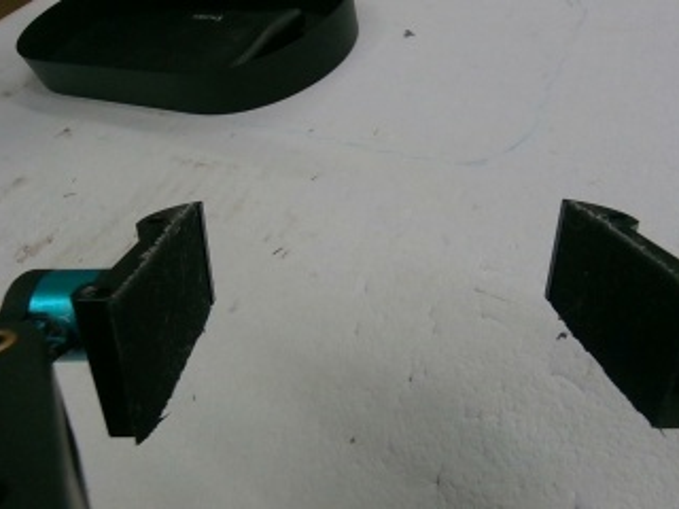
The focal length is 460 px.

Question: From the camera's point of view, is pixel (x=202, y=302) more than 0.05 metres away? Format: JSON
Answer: {"value": true}

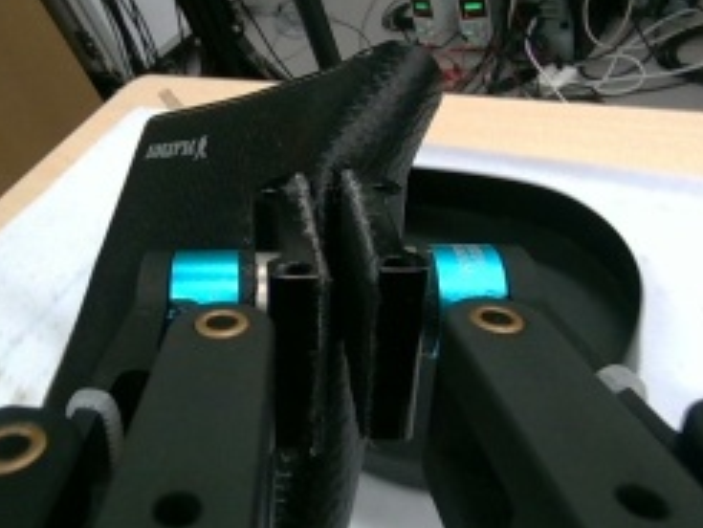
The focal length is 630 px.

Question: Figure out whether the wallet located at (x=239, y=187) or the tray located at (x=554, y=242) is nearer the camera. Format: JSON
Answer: {"value": "wallet"}

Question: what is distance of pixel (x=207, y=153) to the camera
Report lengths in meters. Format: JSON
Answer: {"value_m": 0.140}

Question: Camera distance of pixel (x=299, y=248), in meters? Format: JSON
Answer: {"value_m": 0.094}

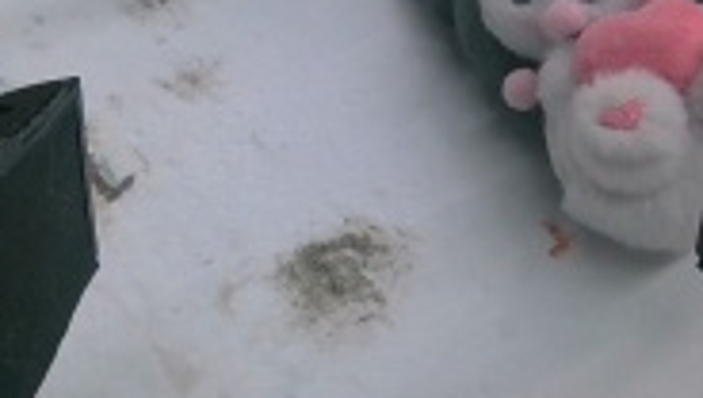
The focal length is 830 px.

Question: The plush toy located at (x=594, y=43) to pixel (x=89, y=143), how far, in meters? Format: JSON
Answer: {"value_m": 0.127}

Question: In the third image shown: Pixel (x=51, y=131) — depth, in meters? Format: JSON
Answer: {"value_m": 0.090}

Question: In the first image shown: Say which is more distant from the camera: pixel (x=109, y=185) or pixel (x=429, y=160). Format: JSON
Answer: {"value": "pixel (x=109, y=185)"}

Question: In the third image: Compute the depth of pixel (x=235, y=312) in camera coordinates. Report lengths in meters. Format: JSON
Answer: {"value_m": 0.185}

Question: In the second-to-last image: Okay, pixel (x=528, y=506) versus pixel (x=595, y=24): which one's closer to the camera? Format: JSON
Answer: {"value": "pixel (x=528, y=506)"}

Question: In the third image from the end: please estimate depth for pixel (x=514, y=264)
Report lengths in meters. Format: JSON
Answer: {"value_m": 0.175}

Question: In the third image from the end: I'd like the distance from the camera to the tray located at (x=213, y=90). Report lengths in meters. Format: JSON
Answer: {"value_m": 0.277}

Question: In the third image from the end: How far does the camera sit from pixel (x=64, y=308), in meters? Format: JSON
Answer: {"value_m": 0.079}

